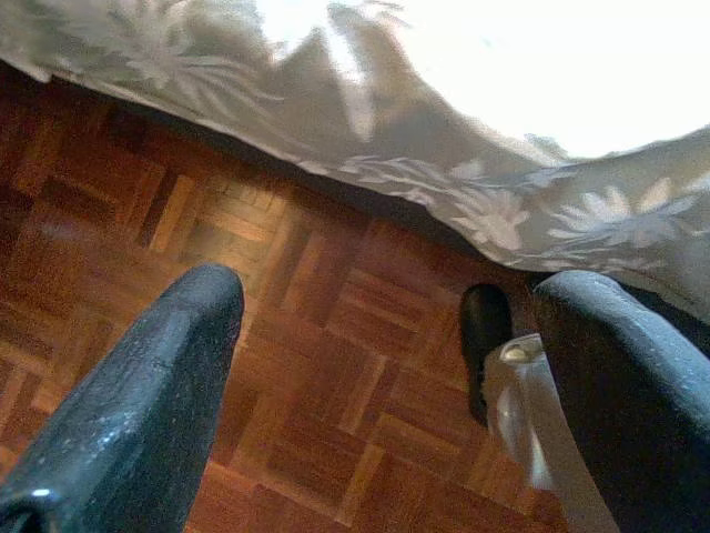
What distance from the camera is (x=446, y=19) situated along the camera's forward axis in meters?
0.240

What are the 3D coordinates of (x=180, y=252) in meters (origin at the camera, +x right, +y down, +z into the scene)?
(-0.287, -0.023, 0.714)

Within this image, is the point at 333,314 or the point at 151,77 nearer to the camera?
the point at 151,77

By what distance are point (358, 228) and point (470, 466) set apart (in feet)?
1.329

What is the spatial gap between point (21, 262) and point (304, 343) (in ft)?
1.637

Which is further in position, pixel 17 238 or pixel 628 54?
pixel 17 238

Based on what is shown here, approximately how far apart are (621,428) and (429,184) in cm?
27.2

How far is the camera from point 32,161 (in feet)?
2.436

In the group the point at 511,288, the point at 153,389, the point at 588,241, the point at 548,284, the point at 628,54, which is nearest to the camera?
the point at 153,389

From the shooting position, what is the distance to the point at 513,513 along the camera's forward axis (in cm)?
67.2

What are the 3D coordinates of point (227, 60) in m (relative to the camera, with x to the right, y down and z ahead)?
(-0.084, -0.133, 0.284)

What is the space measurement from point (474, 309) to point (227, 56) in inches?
19.43

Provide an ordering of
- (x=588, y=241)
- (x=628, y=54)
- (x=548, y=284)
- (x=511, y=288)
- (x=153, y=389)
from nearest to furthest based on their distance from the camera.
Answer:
(x=153, y=389), (x=548, y=284), (x=628, y=54), (x=588, y=241), (x=511, y=288)

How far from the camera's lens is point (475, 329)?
2.129 feet

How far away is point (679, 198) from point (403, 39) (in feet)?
0.576

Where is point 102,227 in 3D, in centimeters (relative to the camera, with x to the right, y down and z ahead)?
(-42.1, -6.6, 72.6)

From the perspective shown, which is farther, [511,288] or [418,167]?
[511,288]

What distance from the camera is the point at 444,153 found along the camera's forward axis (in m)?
0.274

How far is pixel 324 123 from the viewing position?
0.985ft

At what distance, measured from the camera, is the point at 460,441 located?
68.0 centimetres

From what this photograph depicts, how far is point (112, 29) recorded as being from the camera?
298 millimetres

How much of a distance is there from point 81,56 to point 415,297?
0.504 metres

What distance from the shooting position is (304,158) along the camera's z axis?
1.233 feet
